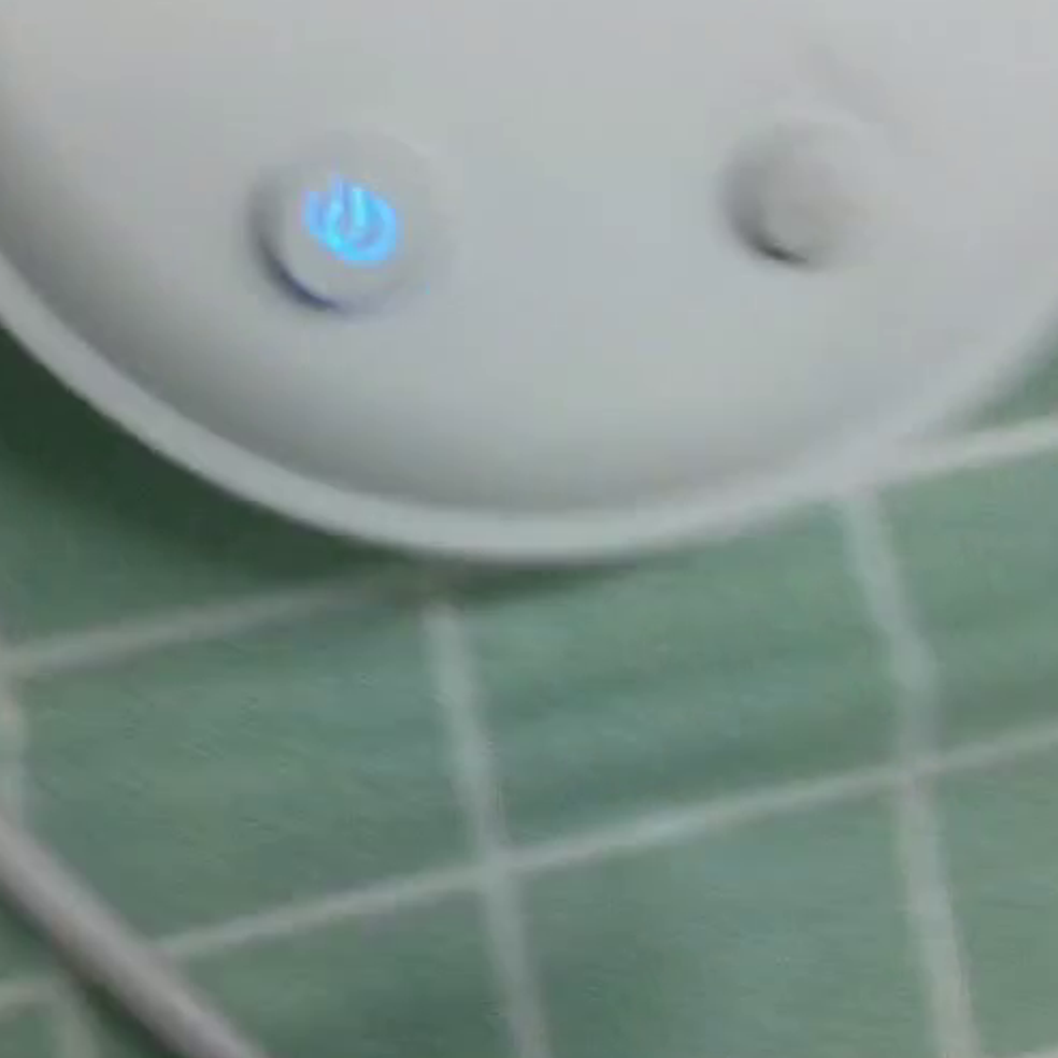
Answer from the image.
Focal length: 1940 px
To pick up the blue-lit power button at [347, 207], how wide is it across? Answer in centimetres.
1.7 cm
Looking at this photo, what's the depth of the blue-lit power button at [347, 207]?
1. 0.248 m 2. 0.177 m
2
